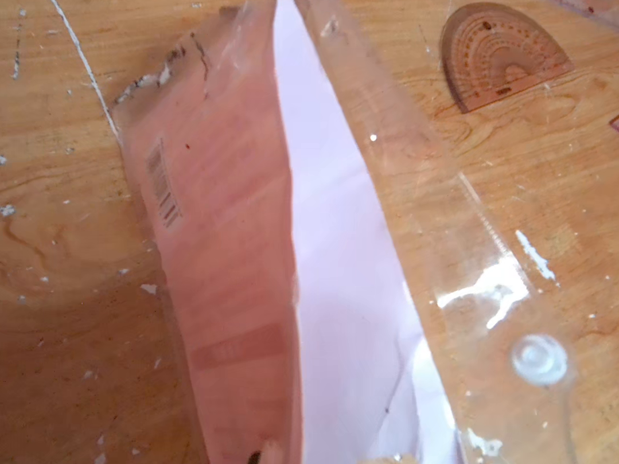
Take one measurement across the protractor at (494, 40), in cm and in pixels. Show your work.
Physical size: about 5.8 cm
Opposite edges: (479, 3), (517, 93)
Size in pixels = sqrt((517 - 479)^2 + (93 - 3)^2) = 98 px
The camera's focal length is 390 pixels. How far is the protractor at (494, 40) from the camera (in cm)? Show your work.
Depth = focal length * physical size / size in pixels = 390 * 5.8 / 98 = 23.1 cm
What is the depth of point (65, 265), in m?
0.135
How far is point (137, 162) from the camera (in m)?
0.150
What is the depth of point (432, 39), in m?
0.213
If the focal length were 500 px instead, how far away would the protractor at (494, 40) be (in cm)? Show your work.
Depth = focal length * physical size / size in pixels = 500 * 5.8 / 98 = 29.6 cm
